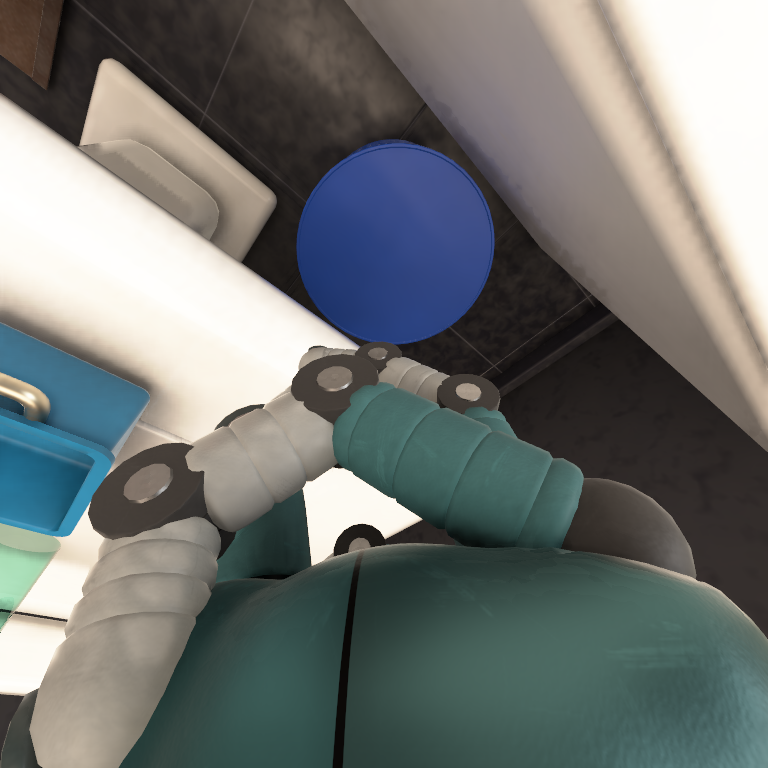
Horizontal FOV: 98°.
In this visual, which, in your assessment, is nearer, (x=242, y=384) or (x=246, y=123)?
(x=242, y=384)

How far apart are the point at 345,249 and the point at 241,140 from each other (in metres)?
0.458

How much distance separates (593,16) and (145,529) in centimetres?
24.9

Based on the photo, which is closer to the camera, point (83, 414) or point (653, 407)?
point (83, 414)

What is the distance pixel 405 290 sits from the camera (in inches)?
31.60

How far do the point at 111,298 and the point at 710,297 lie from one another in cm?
41.7

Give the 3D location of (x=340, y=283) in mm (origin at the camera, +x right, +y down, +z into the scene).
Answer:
(-103, -239, 789)

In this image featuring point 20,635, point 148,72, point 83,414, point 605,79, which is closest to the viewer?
point 605,79

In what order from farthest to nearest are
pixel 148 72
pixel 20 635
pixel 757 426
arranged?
pixel 148 72, pixel 20 635, pixel 757 426

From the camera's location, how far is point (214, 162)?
33.27 inches

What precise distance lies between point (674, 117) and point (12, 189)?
0.335 meters

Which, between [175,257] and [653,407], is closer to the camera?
[175,257]

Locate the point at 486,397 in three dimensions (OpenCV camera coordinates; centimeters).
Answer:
(2.8, 0.4, 9.2)

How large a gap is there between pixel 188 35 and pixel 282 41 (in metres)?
0.207

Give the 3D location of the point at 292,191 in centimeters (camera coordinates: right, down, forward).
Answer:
(-25.9, -54.6, 94.2)

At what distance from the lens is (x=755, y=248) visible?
7.80 inches

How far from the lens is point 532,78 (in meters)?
0.214

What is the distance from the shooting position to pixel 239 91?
2.635 ft

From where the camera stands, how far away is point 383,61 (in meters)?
0.773

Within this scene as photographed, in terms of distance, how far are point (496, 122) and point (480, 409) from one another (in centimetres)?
42.4

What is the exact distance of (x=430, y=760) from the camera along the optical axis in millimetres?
22

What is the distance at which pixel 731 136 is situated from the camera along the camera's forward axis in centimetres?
16.3

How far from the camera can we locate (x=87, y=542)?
0.408m
